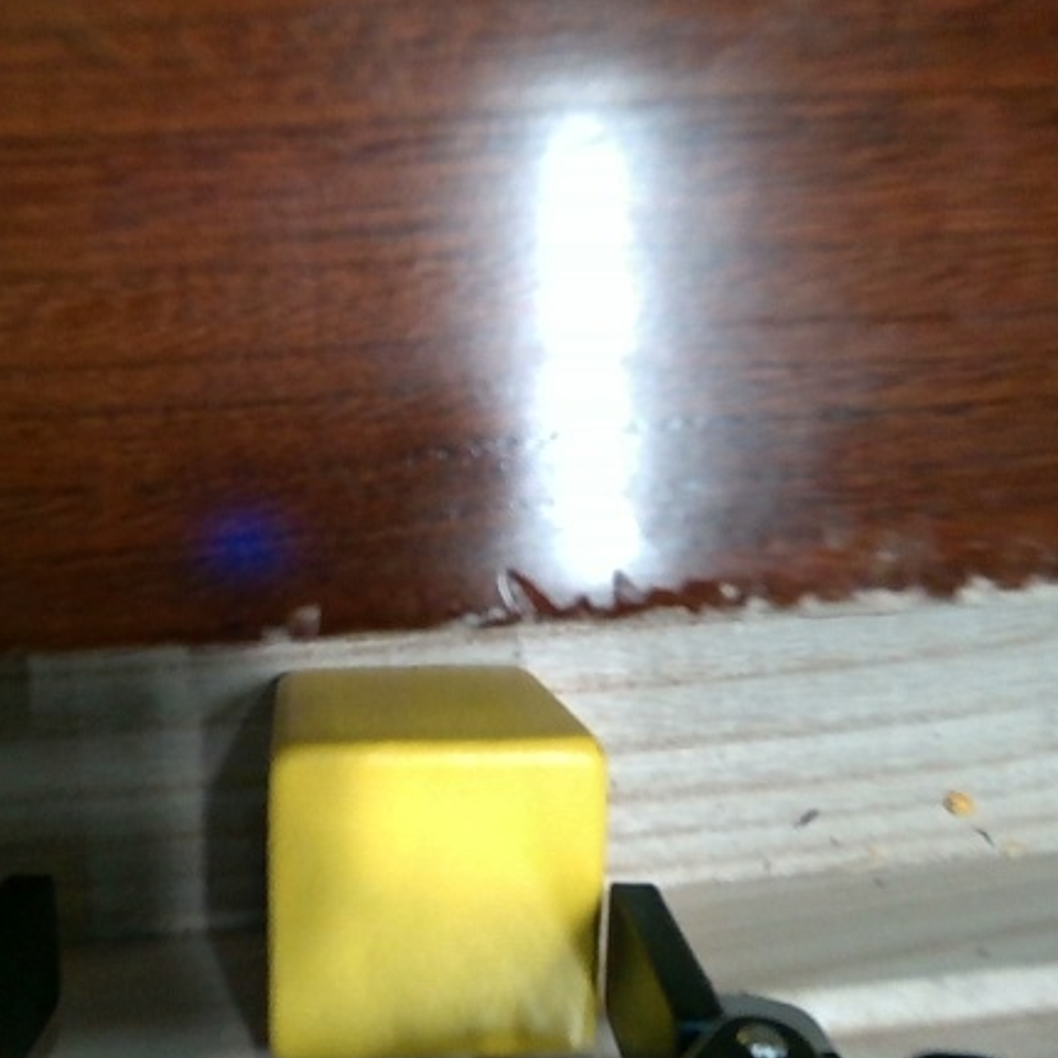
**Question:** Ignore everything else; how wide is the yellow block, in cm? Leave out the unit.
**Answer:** 5

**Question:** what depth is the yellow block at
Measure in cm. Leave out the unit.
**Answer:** 14

